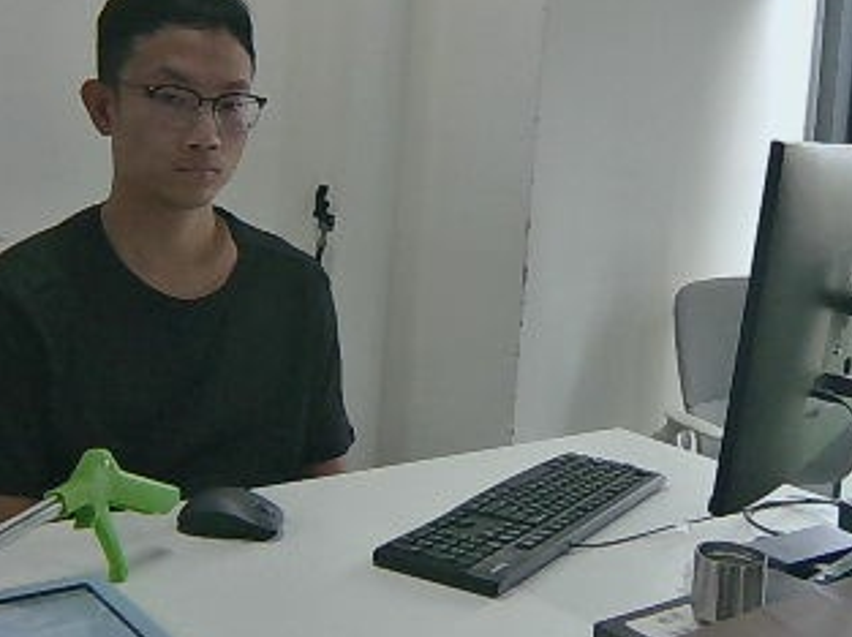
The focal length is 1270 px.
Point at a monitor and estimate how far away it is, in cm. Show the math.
Location: (826, 191)
Endpoints: (783, 483), (841, 145)
Apparent size = √((841 - 783)² + (483 - 145)²) = 343 px
Actual size ≈ 32.3 cm
Depth = focal length × actual size / apparent size = 1270 × 32.3 / 343 = 119.6 cm
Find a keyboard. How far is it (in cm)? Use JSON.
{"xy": [537, 513], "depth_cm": 139.2}
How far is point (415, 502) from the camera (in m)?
1.447
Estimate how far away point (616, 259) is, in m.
2.691
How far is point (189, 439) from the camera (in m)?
1.474
